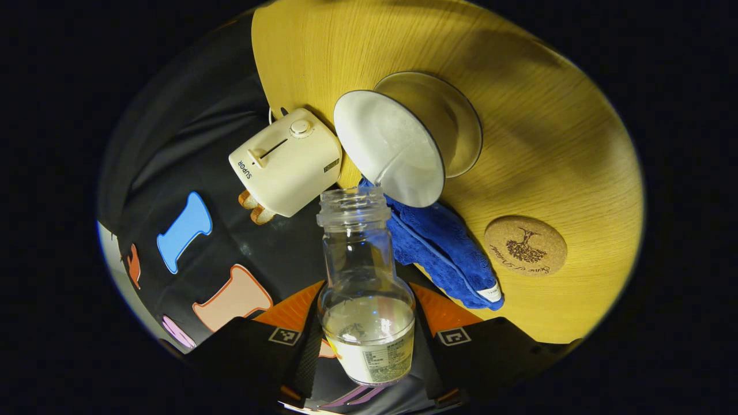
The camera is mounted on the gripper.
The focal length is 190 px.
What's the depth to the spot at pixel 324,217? 9.0 cm.
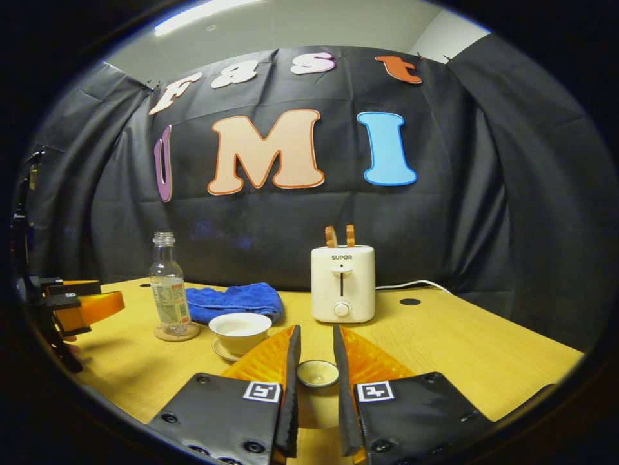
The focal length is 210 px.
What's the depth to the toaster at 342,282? 36.5 cm.
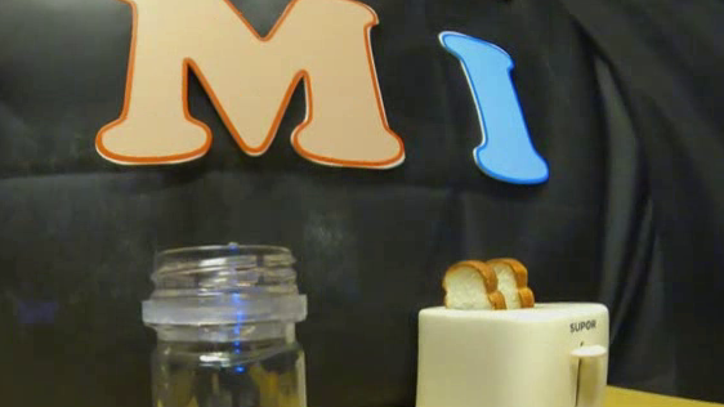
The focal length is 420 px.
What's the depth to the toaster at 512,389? 28.4 cm.
